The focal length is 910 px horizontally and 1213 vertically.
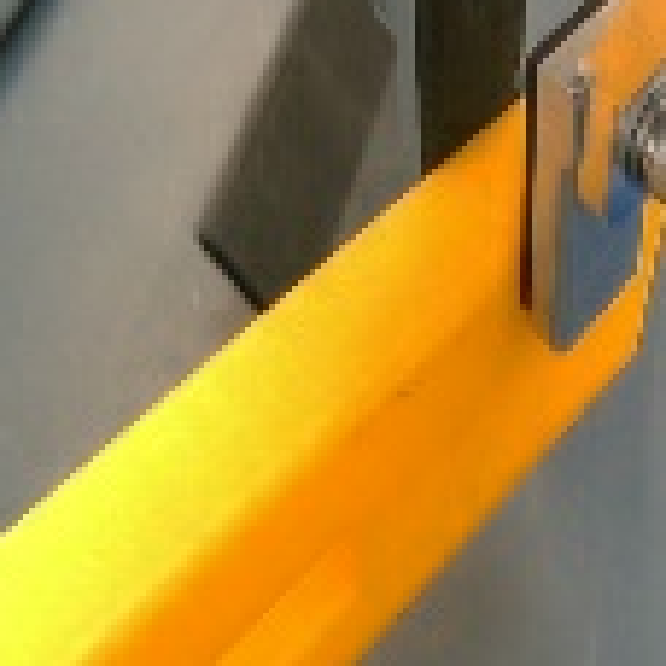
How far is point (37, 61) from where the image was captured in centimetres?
37.8

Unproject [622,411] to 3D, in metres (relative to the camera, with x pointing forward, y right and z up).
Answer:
(0.274, 0.090, -0.018)

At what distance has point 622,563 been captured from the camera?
24.9 centimetres

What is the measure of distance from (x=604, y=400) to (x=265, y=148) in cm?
12.2

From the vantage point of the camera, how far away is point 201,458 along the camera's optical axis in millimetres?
135

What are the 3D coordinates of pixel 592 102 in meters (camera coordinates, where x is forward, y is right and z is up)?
(0.127, 0.037, 0.025)

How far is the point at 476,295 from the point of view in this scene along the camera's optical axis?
6.13 inches

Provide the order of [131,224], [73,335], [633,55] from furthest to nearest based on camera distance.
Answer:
[131,224] → [73,335] → [633,55]

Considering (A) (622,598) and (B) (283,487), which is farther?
(A) (622,598)

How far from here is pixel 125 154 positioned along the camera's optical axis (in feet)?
1.15

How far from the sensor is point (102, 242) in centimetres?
32.7

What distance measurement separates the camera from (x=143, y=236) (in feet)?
1.07

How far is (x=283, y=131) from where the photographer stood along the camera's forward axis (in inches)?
11.95

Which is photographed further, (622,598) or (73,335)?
(73,335)

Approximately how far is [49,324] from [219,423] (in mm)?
188

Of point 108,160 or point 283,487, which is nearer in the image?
point 283,487

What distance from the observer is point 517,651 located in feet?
0.78

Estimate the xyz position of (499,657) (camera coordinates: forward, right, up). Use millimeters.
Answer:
(238, 45, -65)

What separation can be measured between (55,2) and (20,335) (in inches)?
5.32

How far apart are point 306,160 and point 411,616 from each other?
122 millimetres

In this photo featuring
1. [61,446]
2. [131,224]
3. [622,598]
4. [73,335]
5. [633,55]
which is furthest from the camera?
[131,224]

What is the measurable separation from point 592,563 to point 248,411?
145mm

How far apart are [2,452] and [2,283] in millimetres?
53
